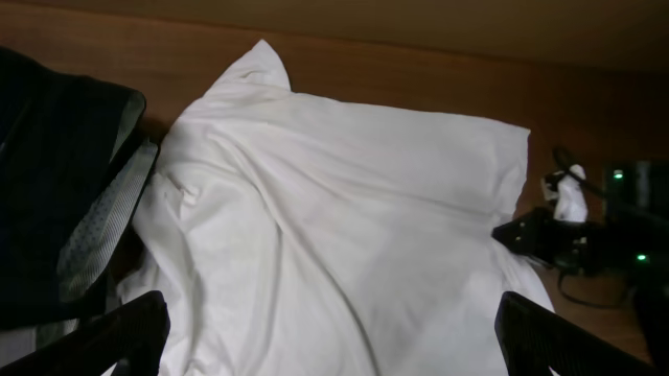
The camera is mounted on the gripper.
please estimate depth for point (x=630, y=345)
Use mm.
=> 526 millimetres, roughly.
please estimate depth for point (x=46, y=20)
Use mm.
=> 470 millimetres, roughly.
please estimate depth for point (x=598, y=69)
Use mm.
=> 708 millimetres, roughly.
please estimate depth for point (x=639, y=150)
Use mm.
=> 662 millimetres, roughly.
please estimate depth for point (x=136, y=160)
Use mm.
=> 376 millimetres, roughly.
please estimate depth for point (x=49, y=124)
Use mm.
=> 335 millimetres, roughly.
